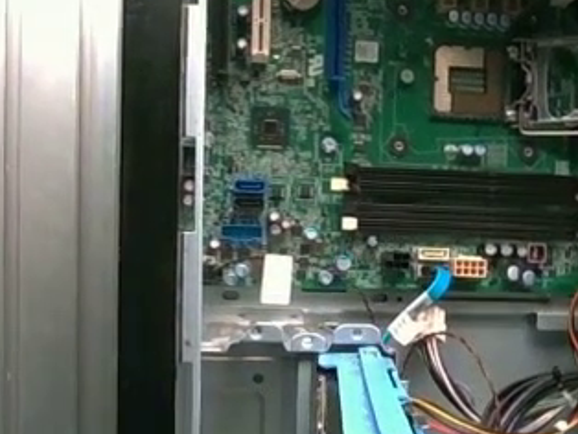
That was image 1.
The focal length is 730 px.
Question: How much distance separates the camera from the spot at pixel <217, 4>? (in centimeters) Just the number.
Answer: 40.5

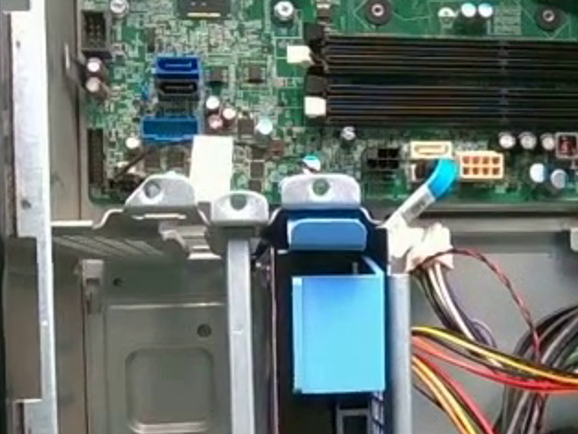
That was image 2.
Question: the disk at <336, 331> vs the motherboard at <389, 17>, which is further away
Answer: motherboard

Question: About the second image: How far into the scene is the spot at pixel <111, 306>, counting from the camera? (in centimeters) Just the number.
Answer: 30.6

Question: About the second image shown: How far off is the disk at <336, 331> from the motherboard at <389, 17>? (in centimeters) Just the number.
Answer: 18.9

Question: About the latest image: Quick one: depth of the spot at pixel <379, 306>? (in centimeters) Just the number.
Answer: 16.0

